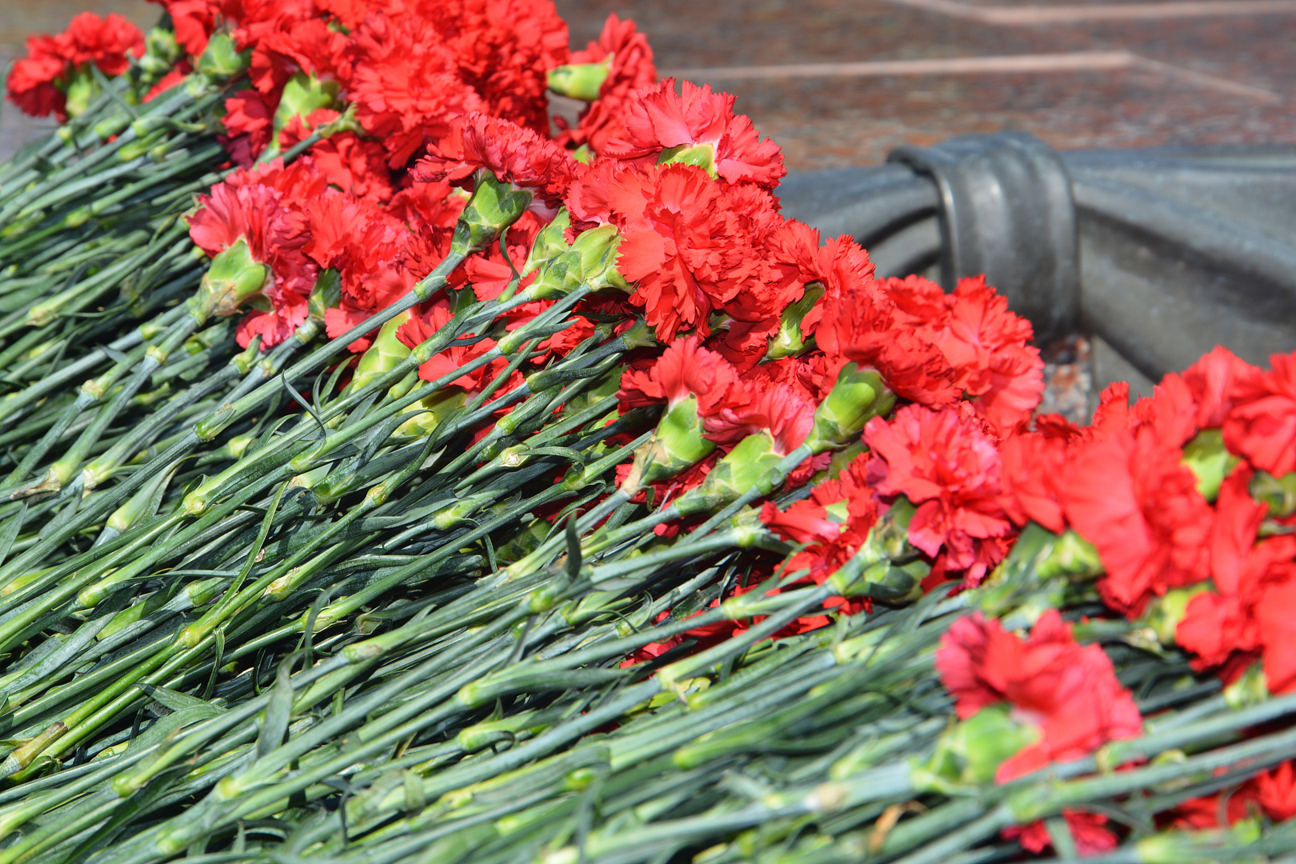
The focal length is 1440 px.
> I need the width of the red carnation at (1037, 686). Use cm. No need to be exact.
About 6 cm.
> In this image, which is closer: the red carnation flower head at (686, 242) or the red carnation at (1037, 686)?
The red carnation is the nearer one.
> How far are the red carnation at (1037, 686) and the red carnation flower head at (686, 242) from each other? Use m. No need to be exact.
roughly 0.19 m
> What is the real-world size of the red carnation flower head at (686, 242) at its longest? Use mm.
Roughly 81 mm.
